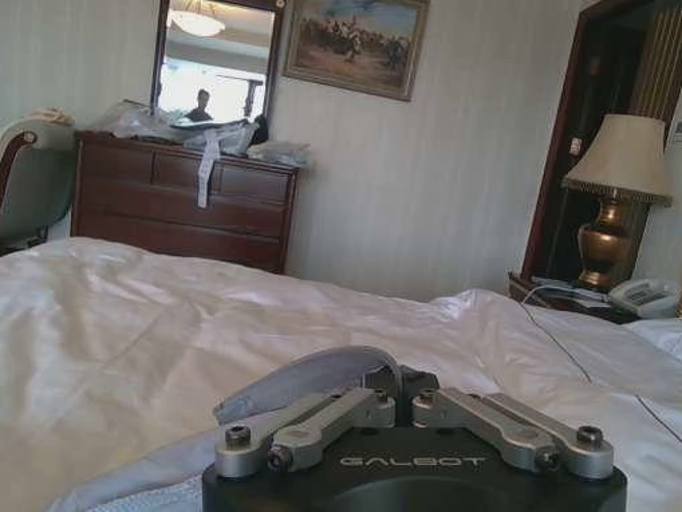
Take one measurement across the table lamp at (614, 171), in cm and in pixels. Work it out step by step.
Real size ~ 59.4 cm
Edges: (610, 114), (622, 257)
Size in the image = sqrt((622 - 610)**2 + (257 - 114)**2) = 144 px
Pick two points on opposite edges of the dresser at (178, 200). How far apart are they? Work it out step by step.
Real size ~ 114.5 cm
Edges: (76, 183), (290, 219)
Size in the image = sqrt((290 - 76)**2 + (219 - 183)**2) = 217 px
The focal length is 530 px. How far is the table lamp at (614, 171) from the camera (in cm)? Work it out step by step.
Depth = focal length * real size / size in the image = 530 * 59.4 / 144 = 218.6 cm
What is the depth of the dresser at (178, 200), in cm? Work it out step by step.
Depth = focal length * real size / size in the image = 530 * 114.5 / 217 = 279.7 cm
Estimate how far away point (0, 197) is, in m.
2.509
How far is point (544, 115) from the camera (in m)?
3.436
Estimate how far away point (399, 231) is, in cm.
349.1
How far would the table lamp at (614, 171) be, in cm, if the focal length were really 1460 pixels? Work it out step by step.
Depth = focal length * real size / size in the image = 1460 * 59.4 / 144 = 602.2 cm
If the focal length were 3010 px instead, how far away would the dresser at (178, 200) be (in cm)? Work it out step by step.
Depth = focal length * real size / size in the image = 3010 * 114.5 / 217 = 1588.2 cm
